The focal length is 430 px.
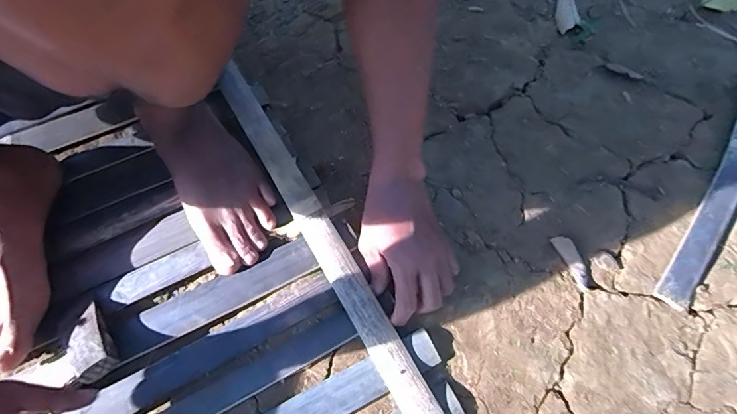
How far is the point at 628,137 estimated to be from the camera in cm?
52.8

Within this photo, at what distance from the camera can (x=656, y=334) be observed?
44.0 centimetres

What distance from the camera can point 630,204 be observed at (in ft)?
1.630

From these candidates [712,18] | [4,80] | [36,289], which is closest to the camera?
[4,80]

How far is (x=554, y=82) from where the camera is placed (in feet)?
1.861

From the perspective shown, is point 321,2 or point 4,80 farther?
point 321,2

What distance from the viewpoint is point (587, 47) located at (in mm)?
586

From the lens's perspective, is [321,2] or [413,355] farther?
[321,2]

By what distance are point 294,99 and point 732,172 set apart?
52.5 centimetres

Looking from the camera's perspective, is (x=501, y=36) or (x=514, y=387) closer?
(x=514, y=387)

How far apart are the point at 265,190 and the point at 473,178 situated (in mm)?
242

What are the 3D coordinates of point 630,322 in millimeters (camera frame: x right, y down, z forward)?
(273, 120, 446)

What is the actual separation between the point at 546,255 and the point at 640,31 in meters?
0.365

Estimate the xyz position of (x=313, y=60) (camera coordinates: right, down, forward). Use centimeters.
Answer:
(-7.6, -20.0, 58.3)

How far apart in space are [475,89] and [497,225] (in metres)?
0.195

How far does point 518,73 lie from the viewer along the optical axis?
572mm

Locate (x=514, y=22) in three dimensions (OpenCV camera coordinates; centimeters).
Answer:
(21.1, -26.6, 61.5)

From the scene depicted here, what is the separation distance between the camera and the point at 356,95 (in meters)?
0.562

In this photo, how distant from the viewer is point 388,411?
16.26 inches

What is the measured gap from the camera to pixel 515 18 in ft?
2.021

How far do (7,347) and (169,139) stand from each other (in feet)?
0.778

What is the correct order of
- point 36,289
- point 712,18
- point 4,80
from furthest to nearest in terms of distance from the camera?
point 712,18
point 36,289
point 4,80

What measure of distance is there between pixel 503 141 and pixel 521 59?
0.137m
